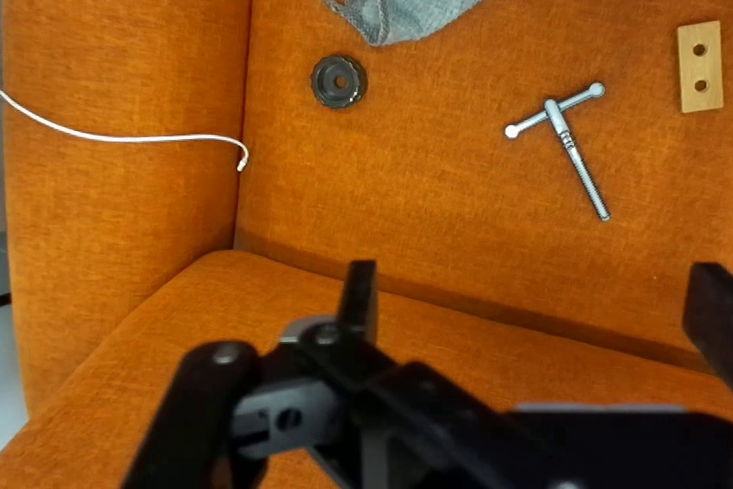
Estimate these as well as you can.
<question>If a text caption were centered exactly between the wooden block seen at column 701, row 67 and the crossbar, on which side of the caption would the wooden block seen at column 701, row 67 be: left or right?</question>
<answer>right</answer>
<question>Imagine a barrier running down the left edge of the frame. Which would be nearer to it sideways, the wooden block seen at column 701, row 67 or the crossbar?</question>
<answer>the crossbar</answer>
